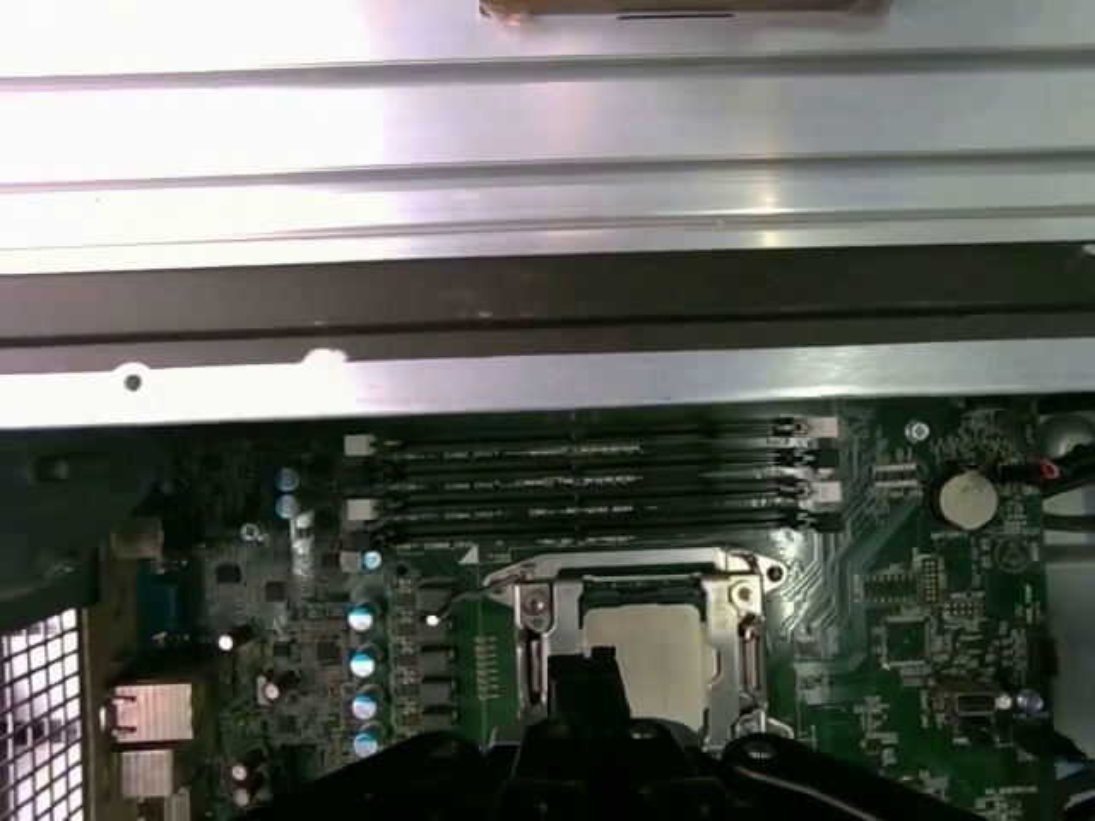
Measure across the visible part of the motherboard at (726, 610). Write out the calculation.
Actual size: about 30.3 cm
Endpoints: (144, 610), (1044, 610)
Size in the image = 1044 - 144 = 900 px
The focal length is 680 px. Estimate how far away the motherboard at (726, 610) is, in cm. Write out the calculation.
Distance from the camera = focal length * actual size / size in the image = 680 * 30.3 / 900 = 22.9 cm
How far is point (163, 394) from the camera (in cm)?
8.0
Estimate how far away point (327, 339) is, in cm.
8.1
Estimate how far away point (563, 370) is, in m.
0.081
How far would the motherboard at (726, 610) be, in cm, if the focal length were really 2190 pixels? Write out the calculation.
Distance from the camera = focal length * actual size / size in the image = 2190 * 30.3 / 900 = 73.7 cm
